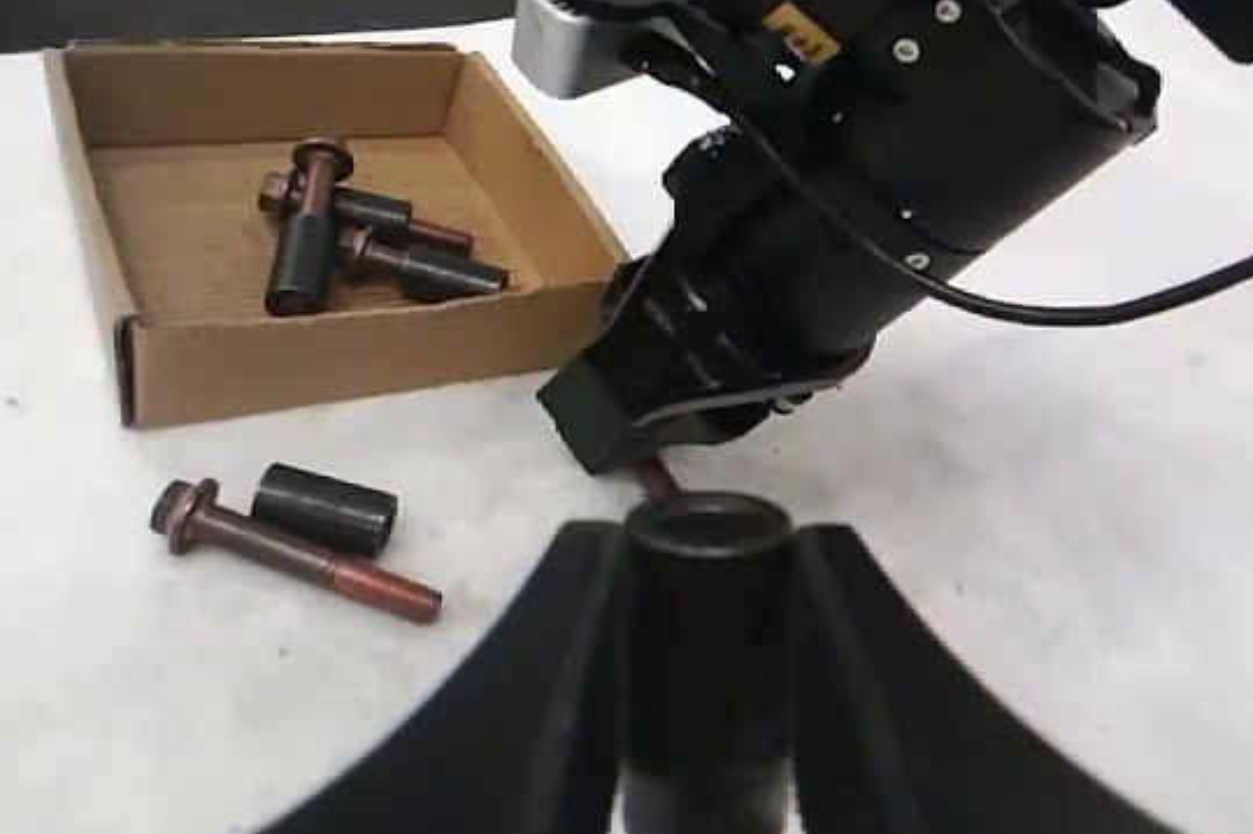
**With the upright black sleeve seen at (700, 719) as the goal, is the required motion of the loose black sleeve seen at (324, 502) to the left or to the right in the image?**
right

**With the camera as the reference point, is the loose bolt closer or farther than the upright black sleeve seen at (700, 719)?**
farther

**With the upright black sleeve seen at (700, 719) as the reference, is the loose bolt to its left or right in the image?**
left

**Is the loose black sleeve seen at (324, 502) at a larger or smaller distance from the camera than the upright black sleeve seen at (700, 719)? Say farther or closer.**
farther

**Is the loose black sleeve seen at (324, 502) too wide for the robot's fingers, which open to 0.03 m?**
no

